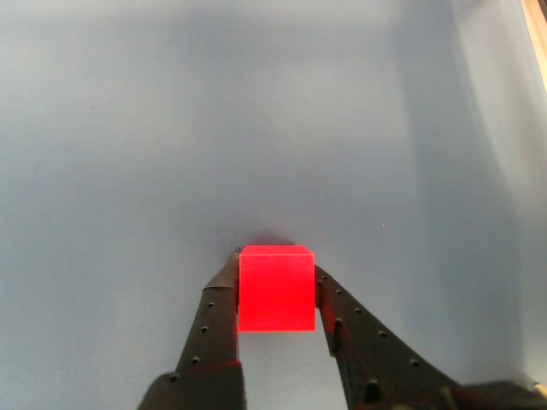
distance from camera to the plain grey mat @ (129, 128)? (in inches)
Roughly 5.5 inches.
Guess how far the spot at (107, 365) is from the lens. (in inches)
4.9 inches.
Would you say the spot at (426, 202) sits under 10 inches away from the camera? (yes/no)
Yes.
